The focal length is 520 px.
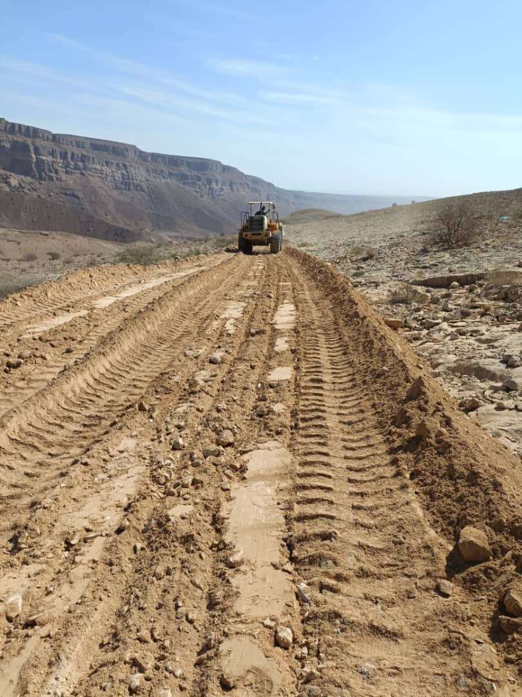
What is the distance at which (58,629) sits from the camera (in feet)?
9.32

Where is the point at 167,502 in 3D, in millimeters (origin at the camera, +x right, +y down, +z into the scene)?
(-720, 1180, 3977)

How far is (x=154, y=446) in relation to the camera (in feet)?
16.1

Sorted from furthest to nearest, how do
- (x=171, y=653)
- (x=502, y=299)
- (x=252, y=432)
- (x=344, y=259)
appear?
(x=344, y=259) → (x=502, y=299) → (x=252, y=432) → (x=171, y=653)

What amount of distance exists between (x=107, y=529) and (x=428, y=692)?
2338mm

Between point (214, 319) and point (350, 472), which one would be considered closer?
point (350, 472)

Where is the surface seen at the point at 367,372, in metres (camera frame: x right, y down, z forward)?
(1.32, 0.29, 6.42)

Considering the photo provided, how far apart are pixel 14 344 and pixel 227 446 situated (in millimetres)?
5005

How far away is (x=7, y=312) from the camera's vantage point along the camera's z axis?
34.6 ft

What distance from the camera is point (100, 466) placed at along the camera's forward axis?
4.61 m

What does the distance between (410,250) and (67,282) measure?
12757 mm

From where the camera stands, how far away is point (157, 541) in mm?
3516

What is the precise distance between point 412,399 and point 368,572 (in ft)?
7.60

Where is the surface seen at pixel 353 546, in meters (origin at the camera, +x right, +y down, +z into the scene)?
(0.60, 1.29, 3.37)

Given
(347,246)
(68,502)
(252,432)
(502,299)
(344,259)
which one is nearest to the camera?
(68,502)

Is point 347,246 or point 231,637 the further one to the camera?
point 347,246

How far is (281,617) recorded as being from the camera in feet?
9.41

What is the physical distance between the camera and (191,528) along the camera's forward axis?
3613mm

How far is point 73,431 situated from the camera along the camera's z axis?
5.52 metres

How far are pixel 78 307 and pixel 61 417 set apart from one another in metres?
5.97

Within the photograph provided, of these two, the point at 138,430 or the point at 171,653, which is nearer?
the point at 171,653

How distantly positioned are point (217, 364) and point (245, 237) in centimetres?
1768

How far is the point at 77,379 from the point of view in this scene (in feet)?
21.7
